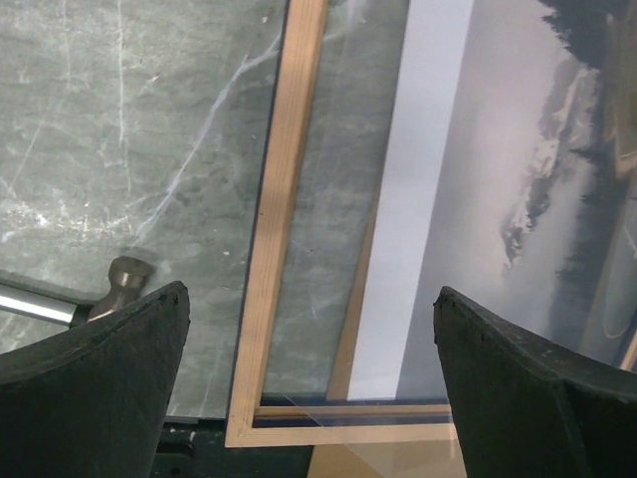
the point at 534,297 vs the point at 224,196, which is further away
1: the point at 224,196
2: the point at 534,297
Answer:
2
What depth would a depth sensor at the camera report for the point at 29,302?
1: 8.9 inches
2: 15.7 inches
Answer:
1
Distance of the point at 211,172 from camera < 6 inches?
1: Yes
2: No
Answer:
2
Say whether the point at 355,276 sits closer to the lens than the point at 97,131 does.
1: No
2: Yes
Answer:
1
